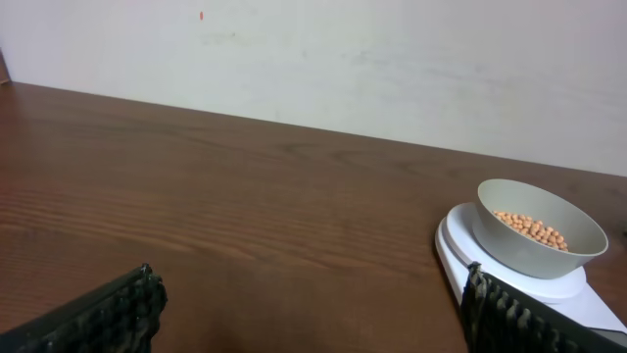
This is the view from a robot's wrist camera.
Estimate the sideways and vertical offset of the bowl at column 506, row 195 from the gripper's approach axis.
Right: 21.9 cm, down: 10.8 cm.

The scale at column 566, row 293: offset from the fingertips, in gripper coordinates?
Right: 23.7 cm, down: 15.8 cm, forward: 14.9 cm.

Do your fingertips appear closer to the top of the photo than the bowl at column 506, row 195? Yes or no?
No.

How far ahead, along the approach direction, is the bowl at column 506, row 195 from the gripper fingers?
~24.9 cm.

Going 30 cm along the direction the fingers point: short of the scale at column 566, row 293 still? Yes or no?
No.

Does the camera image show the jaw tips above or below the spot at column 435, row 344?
Above.

